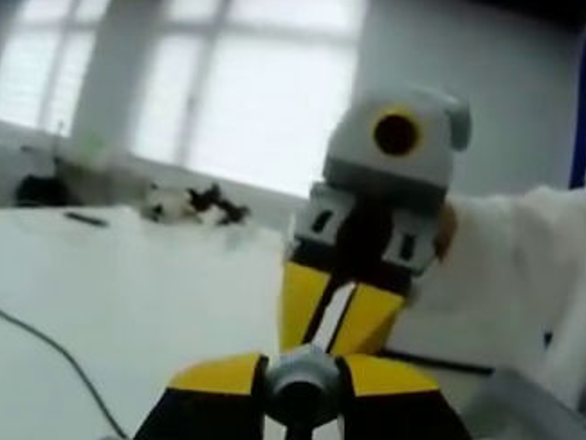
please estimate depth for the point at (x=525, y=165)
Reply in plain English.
The range from the camera to the point at (x=525, y=165) is 2.09 metres.
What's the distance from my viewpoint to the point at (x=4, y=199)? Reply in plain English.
The distance from the camera to the point at (x=4, y=199) is 1.37 metres.
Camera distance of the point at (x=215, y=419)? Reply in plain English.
The point at (x=215, y=419) appears at a camera distance of 0.07 metres.
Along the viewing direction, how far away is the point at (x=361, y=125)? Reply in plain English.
The camera is separated from the point at (x=361, y=125) by 0.21 metres.
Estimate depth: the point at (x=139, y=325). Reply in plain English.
The point at (x=139, y=325) is at a depth of 0.64 metres.
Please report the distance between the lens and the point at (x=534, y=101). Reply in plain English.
The camera sees the point at (x=534, y=101) at a depth of 2.04 metres.
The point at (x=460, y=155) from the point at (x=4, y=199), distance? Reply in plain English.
The vector from the point at (x=460, y=155) to the point at (x=4, y=199) has a length of 2.51 metres.
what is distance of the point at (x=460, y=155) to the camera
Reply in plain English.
The picture puts the point at (x=460, y=155) at a depth of 2.18 metres.
